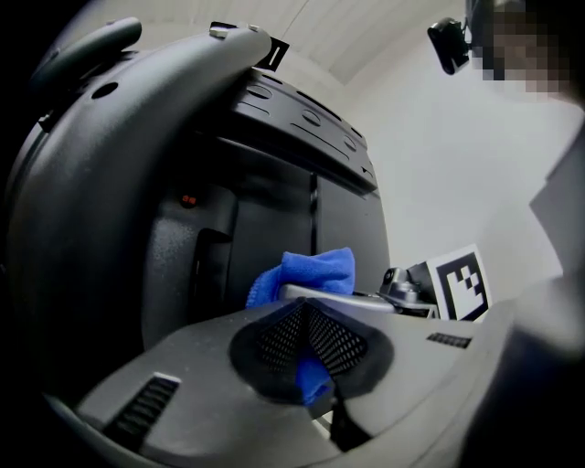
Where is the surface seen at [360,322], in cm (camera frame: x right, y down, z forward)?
(3.6, 5.0, 6.4)

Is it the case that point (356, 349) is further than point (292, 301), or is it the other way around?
point (292, 301)

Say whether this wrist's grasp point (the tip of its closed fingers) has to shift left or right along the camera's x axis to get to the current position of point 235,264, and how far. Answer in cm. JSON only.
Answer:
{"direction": "left", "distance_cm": 7.2}

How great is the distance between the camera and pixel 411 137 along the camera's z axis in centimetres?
42.1

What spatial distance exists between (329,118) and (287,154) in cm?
10.3

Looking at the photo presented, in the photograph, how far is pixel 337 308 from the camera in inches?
3.30

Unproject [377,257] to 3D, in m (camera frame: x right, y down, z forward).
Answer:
(0.182, 0.057, 0.282)

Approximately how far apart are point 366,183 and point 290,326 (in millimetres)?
183

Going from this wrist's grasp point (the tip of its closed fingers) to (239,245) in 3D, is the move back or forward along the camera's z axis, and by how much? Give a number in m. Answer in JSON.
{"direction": "forward", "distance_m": 0.033}

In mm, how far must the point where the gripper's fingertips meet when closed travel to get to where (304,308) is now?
12

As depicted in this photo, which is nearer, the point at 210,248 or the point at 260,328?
the point at 260,328

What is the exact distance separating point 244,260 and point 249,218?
0.164 feet

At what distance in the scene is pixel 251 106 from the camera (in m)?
0.096

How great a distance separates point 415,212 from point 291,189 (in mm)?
498

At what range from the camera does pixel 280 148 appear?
0.119m

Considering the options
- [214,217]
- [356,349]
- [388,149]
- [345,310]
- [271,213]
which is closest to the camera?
[356,349]

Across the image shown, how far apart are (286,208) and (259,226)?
48 mm

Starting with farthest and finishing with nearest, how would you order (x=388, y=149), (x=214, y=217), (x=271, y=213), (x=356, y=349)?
1. (x=388, y=149)
2. (x=271, y=213)
3. (x=214, y=217)
4. (x=356, y=349)

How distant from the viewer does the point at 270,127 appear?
102 millimetres

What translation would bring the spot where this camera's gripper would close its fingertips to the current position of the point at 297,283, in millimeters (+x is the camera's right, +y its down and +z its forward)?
(-7, -8, 6)

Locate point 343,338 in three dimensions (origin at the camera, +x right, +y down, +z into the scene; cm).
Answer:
(2.8, 6.3, 6.7)

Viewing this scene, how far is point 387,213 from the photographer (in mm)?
515

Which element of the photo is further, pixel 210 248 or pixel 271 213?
pixel 271 213

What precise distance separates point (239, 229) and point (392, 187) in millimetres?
621

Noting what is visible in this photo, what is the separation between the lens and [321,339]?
8.5 cm

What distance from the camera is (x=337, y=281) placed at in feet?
0.400

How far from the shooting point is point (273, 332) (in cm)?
7.1
